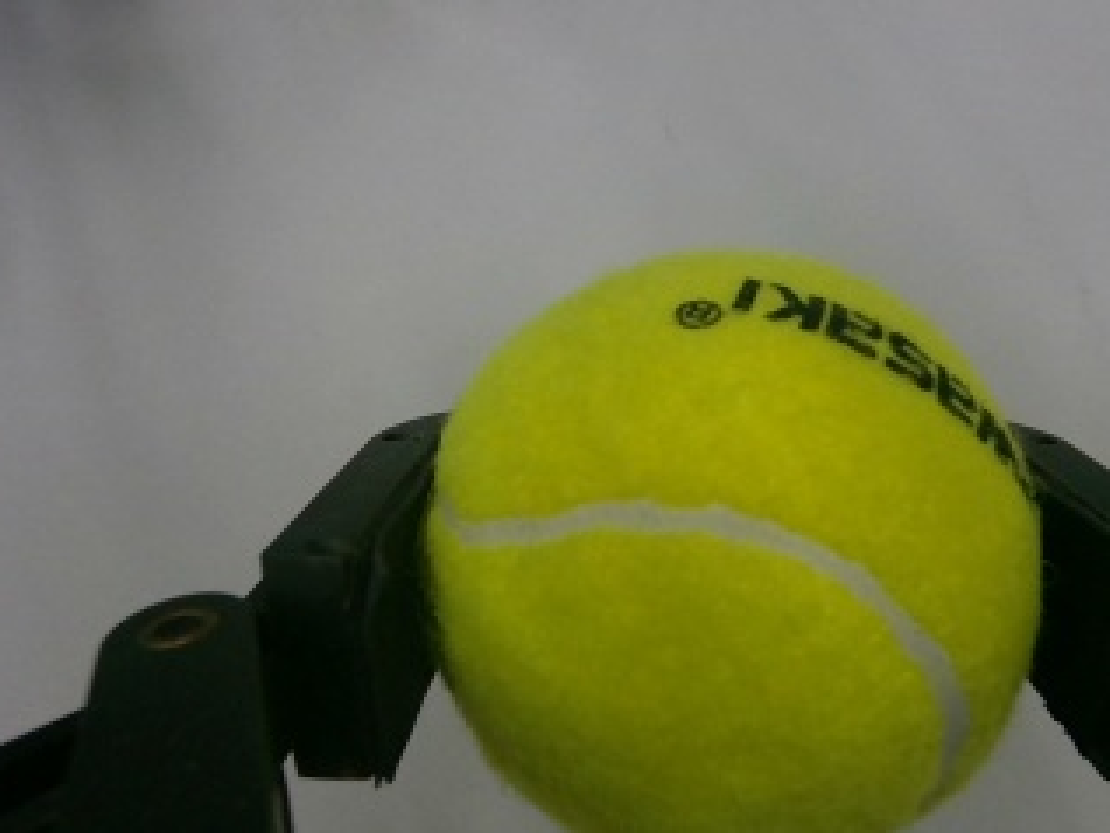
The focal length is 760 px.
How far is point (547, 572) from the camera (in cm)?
6.5
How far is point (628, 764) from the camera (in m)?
0.063
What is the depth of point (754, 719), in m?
0.061
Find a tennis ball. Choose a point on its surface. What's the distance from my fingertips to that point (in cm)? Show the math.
Where the fingertips would meet: pixel (706, 463), depth ≈ 11.2 cm
Tennis ball: pixel (733, 519), depth ≈ 6.0 cm
Forward = object depth - fingertip depth = 6.0 - 11.2 = -5.2 cm
Right of the fingertips ≈ -0.2 cm
Down from the fingertips ≈ 0.1 cm
Straight-line distance = √(forward² + right² + down²) = √((-5.2)² + (-0.2)² + 0.1²) = 5.2 cm
